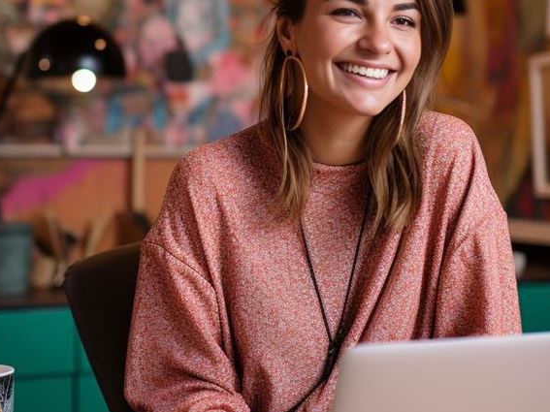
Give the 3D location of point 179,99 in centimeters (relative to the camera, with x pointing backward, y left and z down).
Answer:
(-322, 30, -33)

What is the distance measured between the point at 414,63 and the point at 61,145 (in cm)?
182

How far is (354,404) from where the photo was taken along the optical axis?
2.96 ft

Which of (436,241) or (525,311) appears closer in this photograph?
(436,241)

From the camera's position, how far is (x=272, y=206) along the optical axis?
4.93 ft

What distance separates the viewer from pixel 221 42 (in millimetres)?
3257

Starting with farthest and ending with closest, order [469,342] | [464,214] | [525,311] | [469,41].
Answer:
[469,41]
[525,311]
[464,214]
[469,342]

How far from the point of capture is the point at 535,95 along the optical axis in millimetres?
2962

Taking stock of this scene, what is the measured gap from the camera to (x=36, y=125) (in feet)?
10.1

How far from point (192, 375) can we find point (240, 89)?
1986mm

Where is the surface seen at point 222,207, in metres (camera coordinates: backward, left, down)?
(-1.48, 0.08, 0.00)

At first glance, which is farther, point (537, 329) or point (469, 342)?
point (537, 329)

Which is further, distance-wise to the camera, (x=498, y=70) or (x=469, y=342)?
(x=498, y=70)

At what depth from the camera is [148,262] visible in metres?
1.44

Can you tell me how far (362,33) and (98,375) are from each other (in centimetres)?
61

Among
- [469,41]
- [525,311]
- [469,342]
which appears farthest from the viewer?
[469,41]

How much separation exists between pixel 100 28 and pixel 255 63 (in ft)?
2.00

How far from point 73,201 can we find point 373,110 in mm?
1822

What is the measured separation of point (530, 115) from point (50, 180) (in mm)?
1439

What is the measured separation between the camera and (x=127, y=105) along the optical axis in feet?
10.4

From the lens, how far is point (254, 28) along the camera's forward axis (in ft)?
10.8

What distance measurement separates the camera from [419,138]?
1558 mm

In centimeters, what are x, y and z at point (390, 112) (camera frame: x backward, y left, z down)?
(-156, -17, -14)
